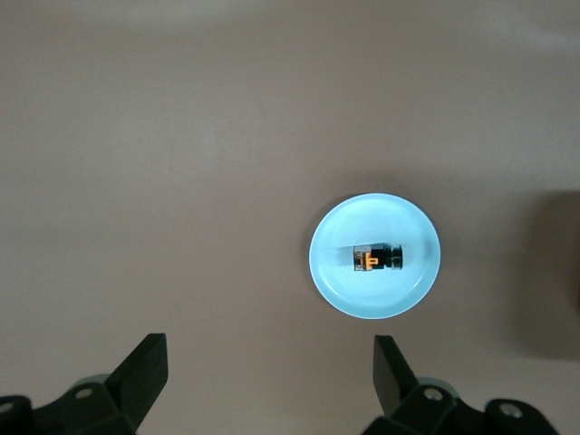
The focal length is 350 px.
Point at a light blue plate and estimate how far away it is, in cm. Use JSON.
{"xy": [372, 217], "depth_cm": 50.6}
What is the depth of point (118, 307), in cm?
55.8
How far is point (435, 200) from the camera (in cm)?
50.5
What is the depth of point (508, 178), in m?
0.495
